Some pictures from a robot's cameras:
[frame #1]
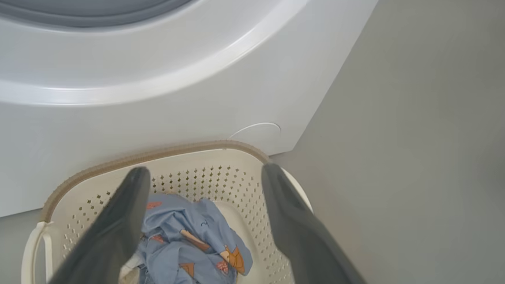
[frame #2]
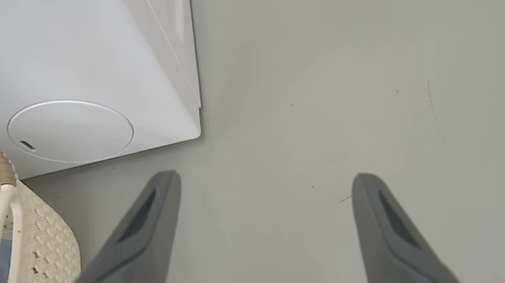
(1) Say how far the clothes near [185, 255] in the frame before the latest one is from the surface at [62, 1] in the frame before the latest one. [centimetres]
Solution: 26.6
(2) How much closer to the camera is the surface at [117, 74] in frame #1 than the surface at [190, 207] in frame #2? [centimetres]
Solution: 16.1
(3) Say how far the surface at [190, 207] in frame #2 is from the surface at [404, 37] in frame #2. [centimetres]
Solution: 28.6
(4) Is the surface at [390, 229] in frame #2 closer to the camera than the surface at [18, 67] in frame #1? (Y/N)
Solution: Y
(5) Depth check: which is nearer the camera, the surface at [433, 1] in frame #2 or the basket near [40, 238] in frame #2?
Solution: basket near [40, 238] in frame #2
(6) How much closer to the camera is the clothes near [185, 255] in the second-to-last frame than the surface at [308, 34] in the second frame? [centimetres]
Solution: 19.6
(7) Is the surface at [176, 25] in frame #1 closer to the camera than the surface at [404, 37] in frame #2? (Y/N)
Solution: Y
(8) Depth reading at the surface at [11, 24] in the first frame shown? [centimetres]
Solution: 18.4
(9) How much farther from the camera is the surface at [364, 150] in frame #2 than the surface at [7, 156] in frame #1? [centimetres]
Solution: 14.9
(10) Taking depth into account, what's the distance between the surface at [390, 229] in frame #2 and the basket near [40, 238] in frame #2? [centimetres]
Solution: 32.0
